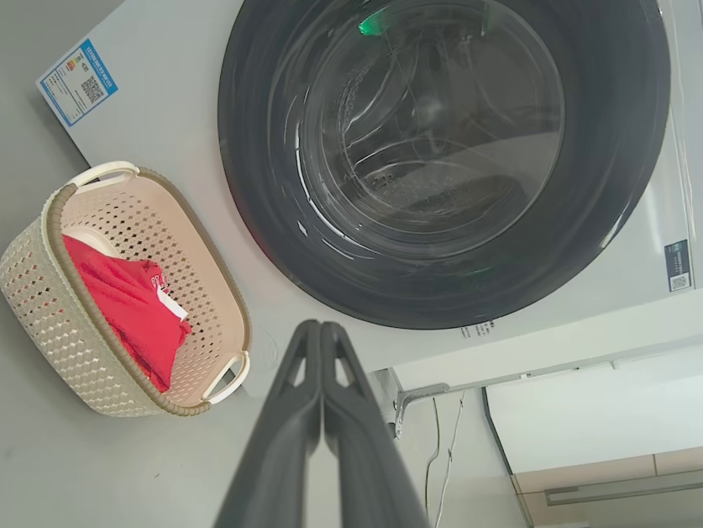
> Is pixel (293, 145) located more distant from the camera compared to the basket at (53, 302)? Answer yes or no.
Yes.
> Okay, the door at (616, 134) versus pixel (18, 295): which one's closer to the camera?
pixel (18, 295)
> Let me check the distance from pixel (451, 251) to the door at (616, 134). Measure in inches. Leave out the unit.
8.3
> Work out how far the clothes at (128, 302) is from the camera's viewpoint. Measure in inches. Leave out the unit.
17.4
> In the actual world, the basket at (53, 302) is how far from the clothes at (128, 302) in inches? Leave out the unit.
3.6
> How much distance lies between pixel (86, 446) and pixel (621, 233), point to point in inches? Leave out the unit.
26.6
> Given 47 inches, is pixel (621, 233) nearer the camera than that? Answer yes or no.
Yes.
